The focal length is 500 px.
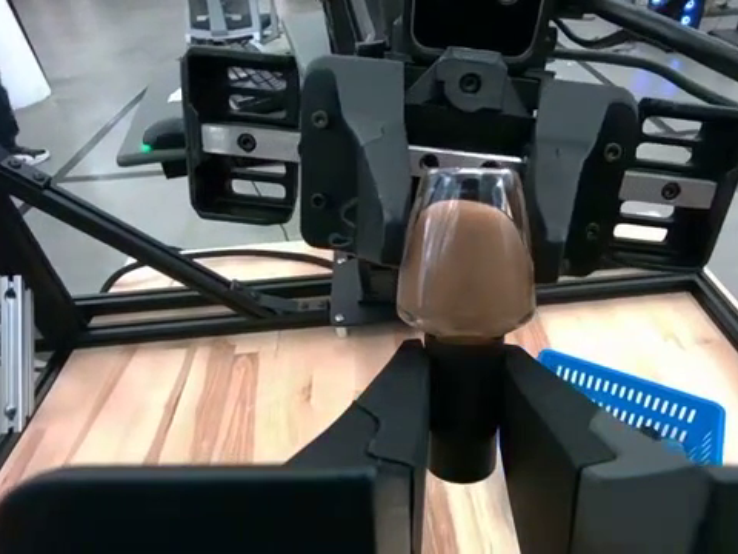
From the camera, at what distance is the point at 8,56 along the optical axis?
11.654ft

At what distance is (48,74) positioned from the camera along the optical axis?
4.442 meters

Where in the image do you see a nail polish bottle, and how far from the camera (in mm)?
[460,265], 86 mm

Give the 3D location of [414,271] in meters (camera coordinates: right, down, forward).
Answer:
(0.009, -0.001, 0.091)

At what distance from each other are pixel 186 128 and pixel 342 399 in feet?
1.213

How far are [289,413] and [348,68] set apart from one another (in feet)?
1.315

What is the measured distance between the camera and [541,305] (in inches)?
22.16

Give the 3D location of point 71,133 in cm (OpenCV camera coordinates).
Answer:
(-189.0, -92.0, 336.4)

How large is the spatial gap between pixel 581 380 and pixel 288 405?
0.279 m

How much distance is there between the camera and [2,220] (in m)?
0.494

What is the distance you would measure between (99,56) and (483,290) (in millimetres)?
5645

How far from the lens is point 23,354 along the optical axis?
53.1cm

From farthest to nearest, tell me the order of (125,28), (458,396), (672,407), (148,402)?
1. (125,28)
2. (148,402)
3. (672,407)
4. (458,396)

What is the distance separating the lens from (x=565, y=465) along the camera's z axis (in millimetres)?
60

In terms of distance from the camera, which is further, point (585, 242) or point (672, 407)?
point (672, 407)

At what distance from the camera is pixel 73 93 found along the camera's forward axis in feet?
13.179

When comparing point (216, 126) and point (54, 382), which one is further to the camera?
point (54, 382)

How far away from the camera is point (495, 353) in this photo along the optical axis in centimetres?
9.2
